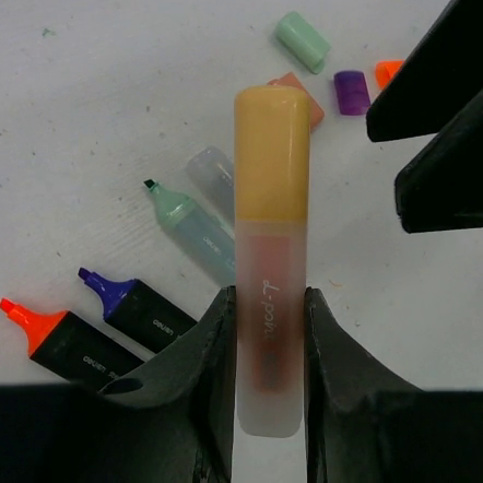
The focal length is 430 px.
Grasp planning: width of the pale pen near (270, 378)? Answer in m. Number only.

0.022

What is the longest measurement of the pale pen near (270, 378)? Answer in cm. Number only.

11.6

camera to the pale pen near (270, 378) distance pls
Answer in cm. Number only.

14.1

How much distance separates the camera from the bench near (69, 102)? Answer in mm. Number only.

245

